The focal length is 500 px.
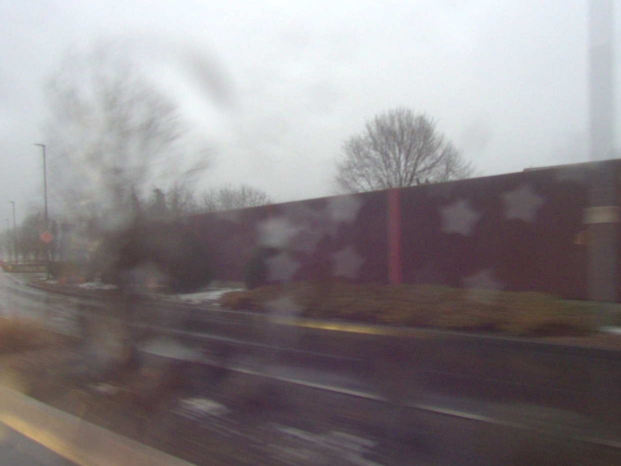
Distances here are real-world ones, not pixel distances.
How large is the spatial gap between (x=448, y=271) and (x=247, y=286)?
631 centimetres

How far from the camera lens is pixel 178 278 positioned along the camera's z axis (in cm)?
559

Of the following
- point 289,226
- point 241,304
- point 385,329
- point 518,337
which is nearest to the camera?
point 518,337

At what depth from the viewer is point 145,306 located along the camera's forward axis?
19.3 feet

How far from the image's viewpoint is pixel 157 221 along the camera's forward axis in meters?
5.38

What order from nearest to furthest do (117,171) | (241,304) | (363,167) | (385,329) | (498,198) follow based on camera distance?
1. (117,171)
2. (385,329)
3. (498,198)
4. (241,304)
5. (363,167)

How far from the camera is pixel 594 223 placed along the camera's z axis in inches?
380

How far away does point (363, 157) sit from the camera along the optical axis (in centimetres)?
4722

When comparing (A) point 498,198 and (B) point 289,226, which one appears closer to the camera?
(A) point 498,198

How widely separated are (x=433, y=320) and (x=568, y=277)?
310 centimetres

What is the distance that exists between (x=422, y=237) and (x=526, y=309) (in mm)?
4537

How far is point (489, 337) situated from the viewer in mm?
8499

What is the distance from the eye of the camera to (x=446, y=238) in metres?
12.3

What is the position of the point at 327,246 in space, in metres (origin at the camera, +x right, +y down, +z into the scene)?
(0.54, 0.41, 15.73)

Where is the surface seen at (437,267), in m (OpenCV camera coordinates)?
(3.18, 0.84, 12.49)

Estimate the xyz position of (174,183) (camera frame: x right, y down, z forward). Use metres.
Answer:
(-1.55, -0.54, 5.71)

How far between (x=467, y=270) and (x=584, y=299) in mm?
2669

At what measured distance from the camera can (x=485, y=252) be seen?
37.6 feet

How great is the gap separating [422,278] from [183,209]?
28.4 ft

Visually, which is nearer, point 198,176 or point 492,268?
point 198,176

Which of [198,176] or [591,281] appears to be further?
[591,281]

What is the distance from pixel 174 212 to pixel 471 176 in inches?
325

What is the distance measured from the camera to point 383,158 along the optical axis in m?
42.8
